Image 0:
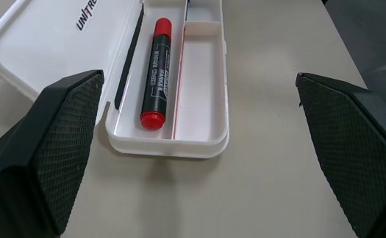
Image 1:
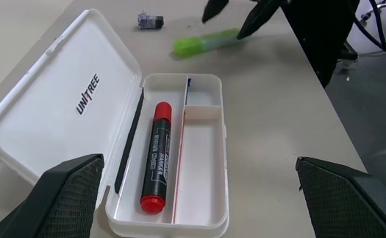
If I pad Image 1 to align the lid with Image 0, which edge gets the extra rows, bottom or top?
Bottom.
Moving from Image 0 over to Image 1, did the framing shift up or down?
Up.
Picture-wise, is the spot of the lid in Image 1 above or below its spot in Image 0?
Below.
